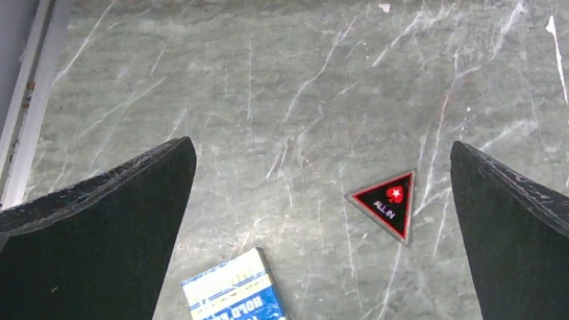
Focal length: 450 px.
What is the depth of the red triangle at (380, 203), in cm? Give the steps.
Real span ≈ 5.3 cm
Endpoints: (351, 201), (411, 207)
Apparent span = √((411 - 351)² + (207 - 201)²) = 60 px
Depth = focal length · real span / apparent span = 450 · 5.3 / 60 = 39.8 cm
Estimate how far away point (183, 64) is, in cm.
44.2
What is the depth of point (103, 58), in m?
0.44
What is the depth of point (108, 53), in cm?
44.2
